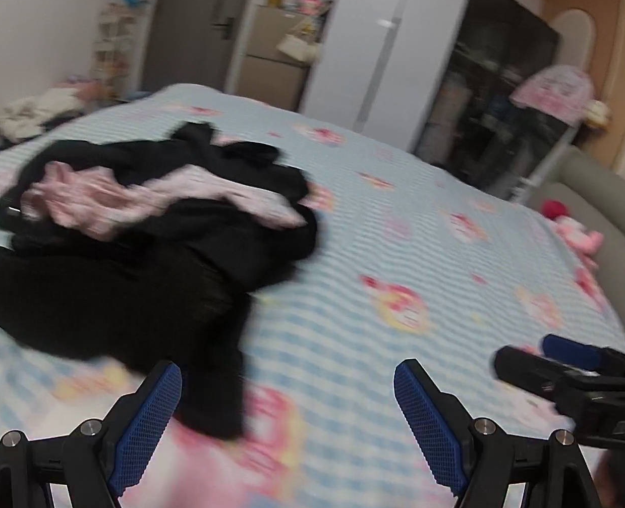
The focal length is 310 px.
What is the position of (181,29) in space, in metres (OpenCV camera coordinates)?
(-1.094, -2.035, 2.044)

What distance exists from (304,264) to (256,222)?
0.439ft

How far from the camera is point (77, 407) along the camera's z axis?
18.5 cm

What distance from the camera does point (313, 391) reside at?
28.9 centimetres

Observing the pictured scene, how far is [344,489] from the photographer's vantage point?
217 mm

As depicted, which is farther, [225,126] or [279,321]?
[225,126]

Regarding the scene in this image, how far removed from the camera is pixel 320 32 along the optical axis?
1697mm

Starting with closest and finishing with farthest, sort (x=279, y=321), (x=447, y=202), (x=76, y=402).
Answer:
(x=76, y=402) → (x=279, y=321) → (x=447, y=202)

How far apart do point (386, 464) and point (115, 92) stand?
111.84 inches

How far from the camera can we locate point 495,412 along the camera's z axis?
346mm

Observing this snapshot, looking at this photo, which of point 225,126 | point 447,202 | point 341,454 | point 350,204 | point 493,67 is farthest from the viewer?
point 493,67

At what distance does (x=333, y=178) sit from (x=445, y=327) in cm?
49.4

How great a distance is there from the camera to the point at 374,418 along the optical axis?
28.7 cm

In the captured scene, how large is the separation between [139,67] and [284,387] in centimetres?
295.8

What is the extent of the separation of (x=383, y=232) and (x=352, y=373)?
0.38 m

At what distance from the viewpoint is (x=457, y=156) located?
198.6 cm

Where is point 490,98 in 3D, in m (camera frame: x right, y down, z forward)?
(1.255, -1.103, 1.713)

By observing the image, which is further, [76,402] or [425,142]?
[425,142]

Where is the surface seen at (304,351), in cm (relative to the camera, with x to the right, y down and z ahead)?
(-0.8, 10.6, 32.7)

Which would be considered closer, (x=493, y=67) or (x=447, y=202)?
(x=447, y=202)

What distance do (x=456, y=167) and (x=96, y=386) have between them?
2.33 metres

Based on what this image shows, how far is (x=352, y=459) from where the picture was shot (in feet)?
0.80

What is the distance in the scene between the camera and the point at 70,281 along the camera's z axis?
22.2cm
